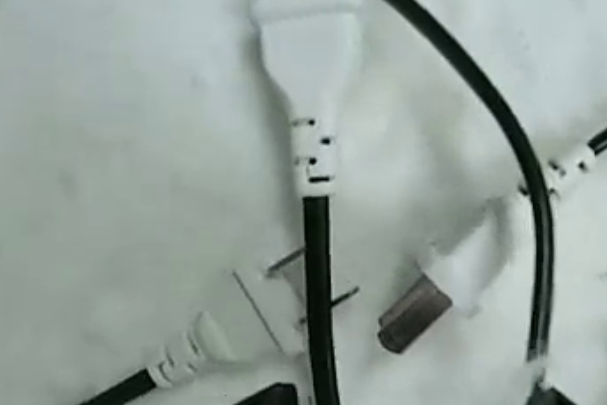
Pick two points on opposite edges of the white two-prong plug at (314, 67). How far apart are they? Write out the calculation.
Actual size ~ 1.8 cm
Edges: (266, 70), (356, 66)
Apparent size = sqrt((356 - 266)**2 + (70 - 66)**2) = 90 px
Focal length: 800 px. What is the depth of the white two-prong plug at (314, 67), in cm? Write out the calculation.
Depth = focal length * actual size / apparent size = 800 * 1.8 / 90 = 16.0 cm
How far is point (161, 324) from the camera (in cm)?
18.4
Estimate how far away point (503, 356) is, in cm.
16.8
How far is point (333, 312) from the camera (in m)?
0.174
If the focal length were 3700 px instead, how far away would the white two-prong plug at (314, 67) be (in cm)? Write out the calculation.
Depth = focal length * actual size / apparent size = 3700 * 1.8 / 90 = 74.0 cm
